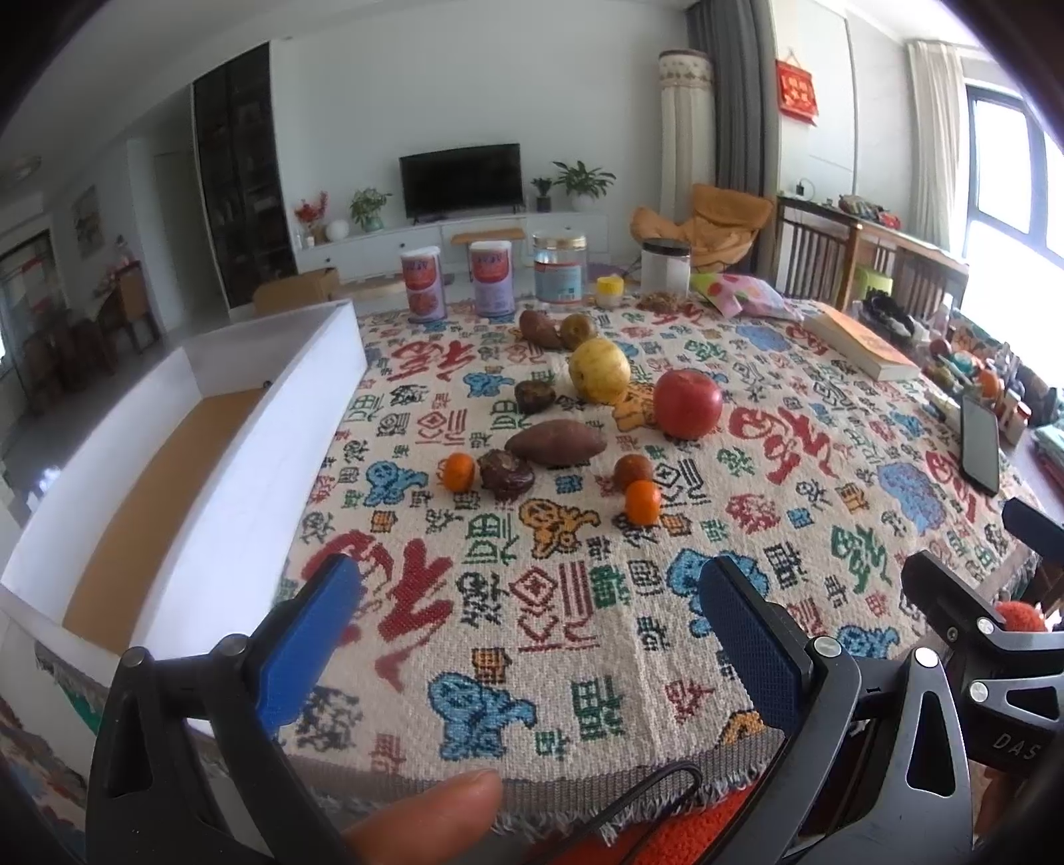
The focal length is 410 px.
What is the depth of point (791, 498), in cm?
30.4
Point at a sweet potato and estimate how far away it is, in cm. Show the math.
Position in the image: (552, 442)
Opposite edges: (506, 443), (606, 443)
Size in pixels = 606 - 506 = 100 px
Physical size ≈ 8.7 cm
Depth = focal length * physical size / size in pixels = 410 * 8.7 / 100 = 35.7 cm
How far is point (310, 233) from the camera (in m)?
2.640
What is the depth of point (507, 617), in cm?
24.6
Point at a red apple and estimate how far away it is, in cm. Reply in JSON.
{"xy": [689, 400], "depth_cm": 35.0}
